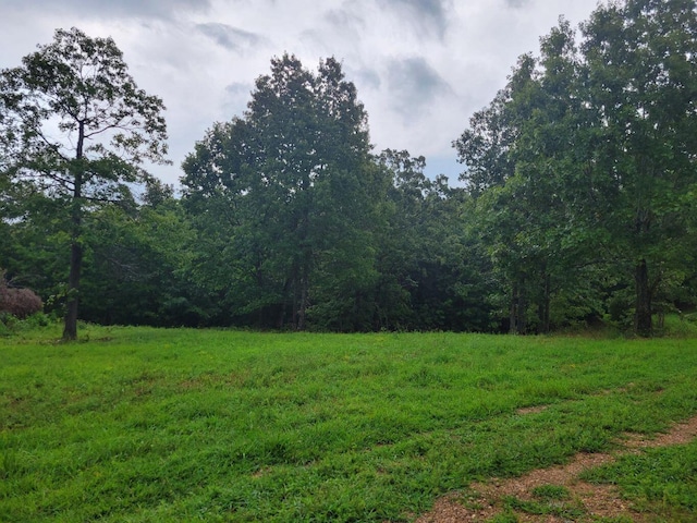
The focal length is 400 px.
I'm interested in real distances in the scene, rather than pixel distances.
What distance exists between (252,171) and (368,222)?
6.61 metres

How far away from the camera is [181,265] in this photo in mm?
20906

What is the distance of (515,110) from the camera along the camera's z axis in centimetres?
1659

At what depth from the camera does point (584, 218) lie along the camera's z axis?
12.6 meters

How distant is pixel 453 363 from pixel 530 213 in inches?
346

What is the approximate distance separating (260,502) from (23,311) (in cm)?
2126

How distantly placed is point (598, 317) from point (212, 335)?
23422 mm

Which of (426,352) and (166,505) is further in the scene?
(426,352)

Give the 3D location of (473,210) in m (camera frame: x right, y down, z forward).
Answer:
(5.64, -2.29, 18.02)

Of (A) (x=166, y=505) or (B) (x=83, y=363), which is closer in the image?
(A) (x=166, y=505)

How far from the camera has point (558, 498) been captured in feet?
11.8

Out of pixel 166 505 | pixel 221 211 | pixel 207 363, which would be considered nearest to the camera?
pixel 166 505

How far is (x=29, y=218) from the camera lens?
12.9 m

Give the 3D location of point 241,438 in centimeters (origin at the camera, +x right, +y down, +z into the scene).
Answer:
(-133, 220, 494)

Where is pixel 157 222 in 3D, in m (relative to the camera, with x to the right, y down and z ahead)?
(-7.34, -1.48, 15.28)

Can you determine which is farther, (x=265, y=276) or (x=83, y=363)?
(x=265, y=276)

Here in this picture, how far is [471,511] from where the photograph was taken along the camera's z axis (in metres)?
3.44

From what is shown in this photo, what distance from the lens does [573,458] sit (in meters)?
4.35

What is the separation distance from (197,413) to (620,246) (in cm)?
1288

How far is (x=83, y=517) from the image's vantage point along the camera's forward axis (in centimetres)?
354

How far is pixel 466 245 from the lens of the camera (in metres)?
28.4

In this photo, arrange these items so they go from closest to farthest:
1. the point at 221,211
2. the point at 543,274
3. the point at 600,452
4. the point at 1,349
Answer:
the point at 600,452
the point at 1,349
the point at 543,274
the point at 221,211

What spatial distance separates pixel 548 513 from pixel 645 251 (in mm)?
11096
